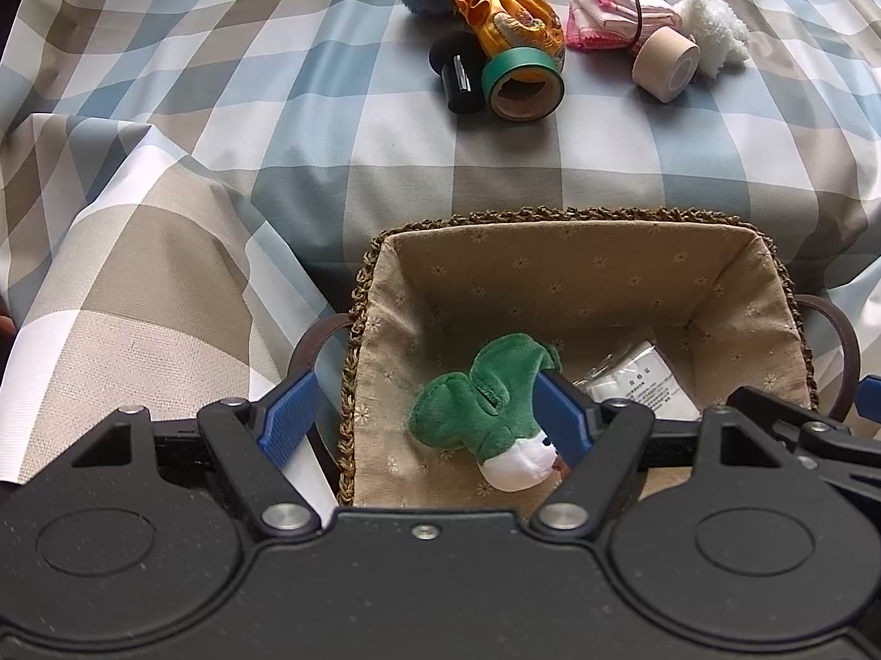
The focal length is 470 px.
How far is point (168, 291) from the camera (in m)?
0.144
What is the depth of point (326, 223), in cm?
27.2
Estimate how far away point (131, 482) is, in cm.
5.9
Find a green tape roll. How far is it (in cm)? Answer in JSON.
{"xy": [522, 82], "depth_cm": 26.4}
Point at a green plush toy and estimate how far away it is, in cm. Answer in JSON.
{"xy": [483, 410], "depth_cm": 23.2}
